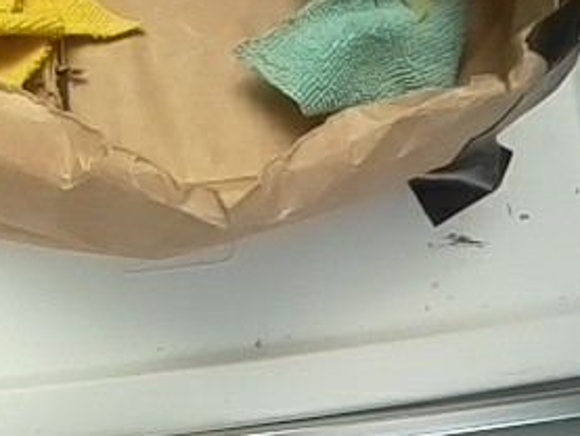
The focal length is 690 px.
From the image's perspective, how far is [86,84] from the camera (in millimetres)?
268

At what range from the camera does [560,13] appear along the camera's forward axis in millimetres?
191

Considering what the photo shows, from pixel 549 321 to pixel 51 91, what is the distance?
21.8 centimetres

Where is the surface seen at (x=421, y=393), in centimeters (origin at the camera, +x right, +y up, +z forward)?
(5.2, -6.9, 28.6)

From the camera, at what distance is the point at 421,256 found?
294 mm

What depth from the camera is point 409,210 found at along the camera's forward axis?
295 millimetres

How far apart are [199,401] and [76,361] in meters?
0.051

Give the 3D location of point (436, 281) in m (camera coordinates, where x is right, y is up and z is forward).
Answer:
(0.058, -0.025, 0.294)

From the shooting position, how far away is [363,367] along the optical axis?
28.2 centimetres

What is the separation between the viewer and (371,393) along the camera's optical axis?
28.1 cm

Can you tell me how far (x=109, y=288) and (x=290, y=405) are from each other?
8.4 cm

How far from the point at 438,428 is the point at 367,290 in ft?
0.200

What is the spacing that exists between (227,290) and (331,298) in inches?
1.63

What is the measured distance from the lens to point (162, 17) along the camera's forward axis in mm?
280

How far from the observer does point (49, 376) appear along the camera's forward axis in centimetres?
25.3

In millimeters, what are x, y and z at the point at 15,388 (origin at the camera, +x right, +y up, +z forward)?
(-103, -66, 249)

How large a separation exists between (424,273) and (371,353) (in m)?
0.038

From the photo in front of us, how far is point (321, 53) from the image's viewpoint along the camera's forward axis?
26.0 cm
